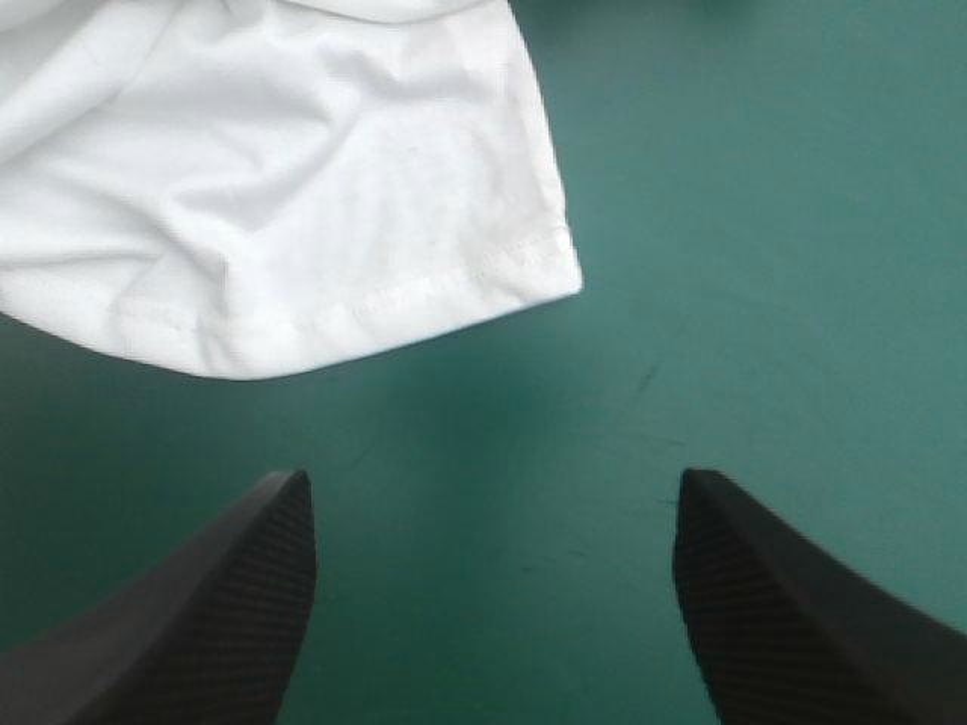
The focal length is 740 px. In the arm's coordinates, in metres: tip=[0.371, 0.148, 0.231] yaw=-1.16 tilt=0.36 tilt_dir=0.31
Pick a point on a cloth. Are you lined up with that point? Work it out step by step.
Cloth: pixel (253, 188)
Going straight down, the gripper lands at: (468, 417)
Gap right in the image ≈ -0.073 m
Gap up in the image ≈ 0.078 m
Image right, in the arm's axes = (cos(yaw), sin(yaw)) = (cos(-1.16), sin(-1.16)) = (0.399, -0.917)
Image up, in the arm's axes = (-sin(yaw), cos(yaw)) = (0.917, 0.399)
Move = gap right × image right + gap up × image up = -0.073 × (0.399, -0.917) + 0.078 × (0.917, 0.399) = (0.042, 0.098) m
Goal = tip + move = (0.371, 0.148) + (0.042, 0.098) = (0.413, 0.246) m
Distance to move = √(0.042² + 0.098²) = 0.107 m
Lined up (within 0.02 m)? 0.107 ≥ 0.02, so no
